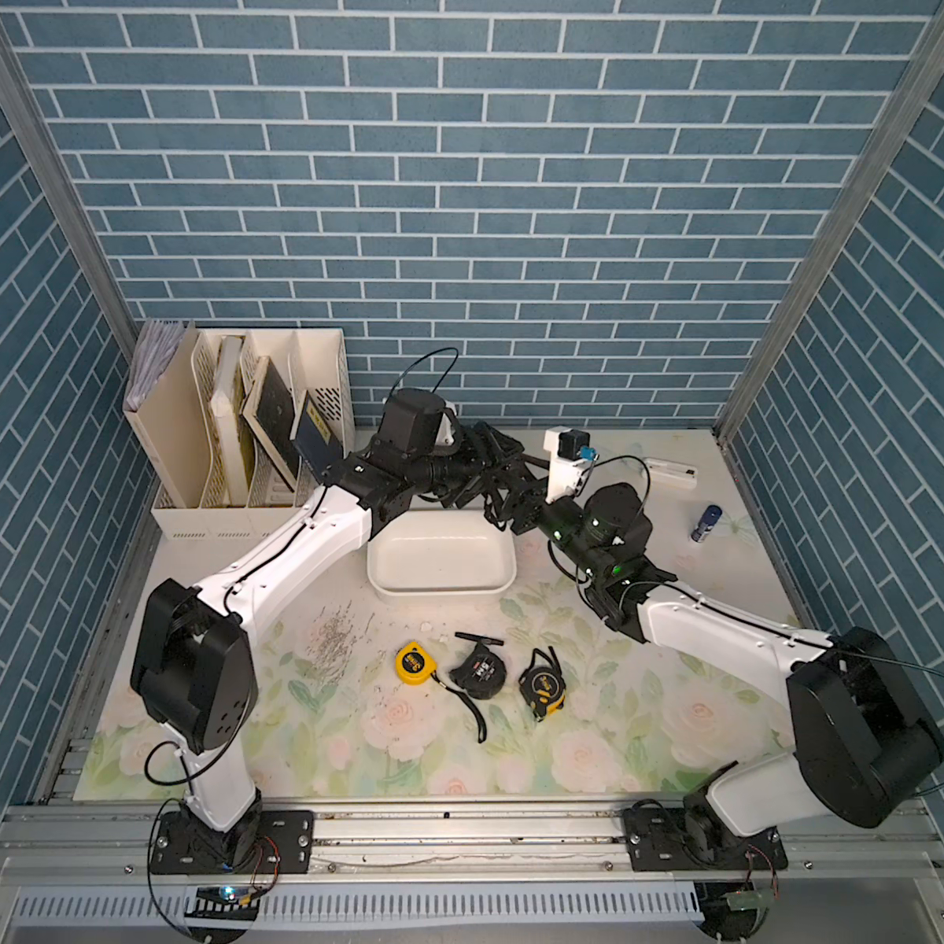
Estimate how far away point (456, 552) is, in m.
1.04
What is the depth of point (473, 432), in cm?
74.4
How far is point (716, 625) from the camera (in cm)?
55.6
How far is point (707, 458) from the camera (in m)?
1.21
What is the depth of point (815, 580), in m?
1.01
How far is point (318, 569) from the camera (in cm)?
55.3
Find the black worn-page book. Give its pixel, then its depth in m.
(267, 413), 1.004 m
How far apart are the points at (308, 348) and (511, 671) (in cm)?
64.8
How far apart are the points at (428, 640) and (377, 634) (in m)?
0.08
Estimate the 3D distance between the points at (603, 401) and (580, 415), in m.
0.06
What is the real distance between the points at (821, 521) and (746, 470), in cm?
25.3
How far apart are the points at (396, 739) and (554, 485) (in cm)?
43.8
